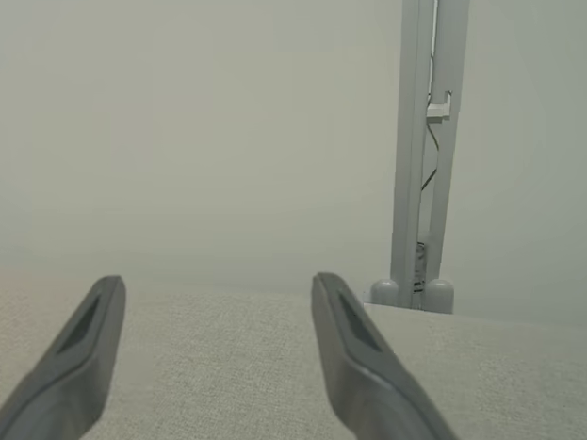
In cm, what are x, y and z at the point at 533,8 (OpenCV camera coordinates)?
(25.7, -23.0, 56.1)

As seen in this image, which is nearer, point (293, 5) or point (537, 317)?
point (293, 5)

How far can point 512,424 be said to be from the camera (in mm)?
284

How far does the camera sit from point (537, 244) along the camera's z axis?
2.127 ft

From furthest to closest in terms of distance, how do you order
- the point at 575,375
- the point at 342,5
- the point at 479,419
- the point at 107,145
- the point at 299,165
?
the point at 107,145, the point at 299,165, the point at 342,5, the point at 575,375, the point at 479,419

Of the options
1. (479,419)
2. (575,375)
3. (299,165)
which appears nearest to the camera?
(479,419)

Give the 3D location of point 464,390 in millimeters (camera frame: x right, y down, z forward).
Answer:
(107, 109, 311)

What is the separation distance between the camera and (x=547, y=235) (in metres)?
0.64

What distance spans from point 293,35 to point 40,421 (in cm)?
61.5

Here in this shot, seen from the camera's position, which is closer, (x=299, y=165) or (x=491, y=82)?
(x=491, y=82)

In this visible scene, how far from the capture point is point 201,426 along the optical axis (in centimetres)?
27.0

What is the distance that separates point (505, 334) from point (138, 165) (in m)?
0.57

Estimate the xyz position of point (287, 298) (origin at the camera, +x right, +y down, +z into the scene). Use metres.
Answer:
(-0.006, 0.074, 0.444)

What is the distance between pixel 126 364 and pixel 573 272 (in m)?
0.58

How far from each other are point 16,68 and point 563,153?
2.617 ft

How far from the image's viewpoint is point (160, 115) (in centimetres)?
69.1

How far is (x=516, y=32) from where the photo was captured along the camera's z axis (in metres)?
0.57

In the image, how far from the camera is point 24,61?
0.71 m

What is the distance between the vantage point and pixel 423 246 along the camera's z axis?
0.69 m

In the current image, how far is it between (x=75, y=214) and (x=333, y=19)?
1.748 ft

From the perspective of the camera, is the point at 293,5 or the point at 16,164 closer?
the point at 293,5

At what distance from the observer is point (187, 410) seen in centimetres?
28.2

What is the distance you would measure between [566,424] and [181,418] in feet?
0.74
